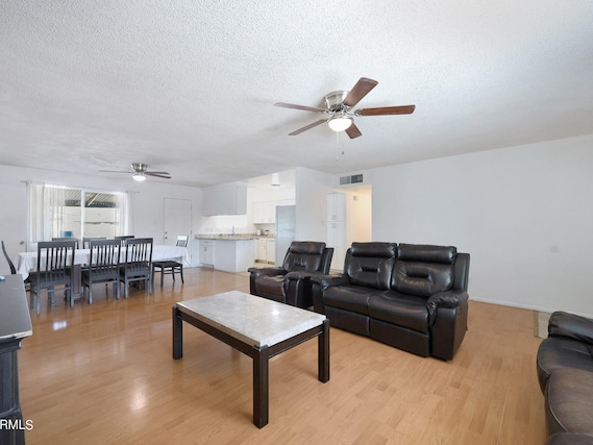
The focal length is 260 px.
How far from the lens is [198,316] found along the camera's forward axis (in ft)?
6.90

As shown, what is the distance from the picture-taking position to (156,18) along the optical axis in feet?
5.08

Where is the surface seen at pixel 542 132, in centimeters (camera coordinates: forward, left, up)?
(351, -320, 117)

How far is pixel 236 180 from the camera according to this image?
699 centimetres

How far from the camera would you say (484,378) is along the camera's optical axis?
2.10 metres

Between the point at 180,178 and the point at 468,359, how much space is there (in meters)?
6.52

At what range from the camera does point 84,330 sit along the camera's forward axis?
2886 mm

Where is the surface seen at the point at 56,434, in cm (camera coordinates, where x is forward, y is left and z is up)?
(147, 136, -120)

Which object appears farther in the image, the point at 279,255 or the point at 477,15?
the point at 279,255

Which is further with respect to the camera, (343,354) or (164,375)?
(343,354)

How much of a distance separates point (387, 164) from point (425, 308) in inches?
135

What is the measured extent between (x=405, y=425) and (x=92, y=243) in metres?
4.38

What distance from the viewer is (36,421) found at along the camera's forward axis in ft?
5.12

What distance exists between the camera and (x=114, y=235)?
648cm

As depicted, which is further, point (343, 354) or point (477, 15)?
point (343, 354)

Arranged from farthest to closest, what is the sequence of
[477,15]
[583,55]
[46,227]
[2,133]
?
1. [46,227]
2. [2,133]
3. [583,55]
4. [477,15]

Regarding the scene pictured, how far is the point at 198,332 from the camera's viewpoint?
290cm

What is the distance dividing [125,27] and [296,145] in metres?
2.60

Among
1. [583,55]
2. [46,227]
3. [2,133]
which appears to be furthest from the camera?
[46,227]

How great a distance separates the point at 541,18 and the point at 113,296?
18.9ft

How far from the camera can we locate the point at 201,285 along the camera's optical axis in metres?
5.21

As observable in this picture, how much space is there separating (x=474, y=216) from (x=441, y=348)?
2.93 meters

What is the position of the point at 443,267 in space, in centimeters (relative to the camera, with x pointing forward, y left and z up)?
(285, -156, -48)
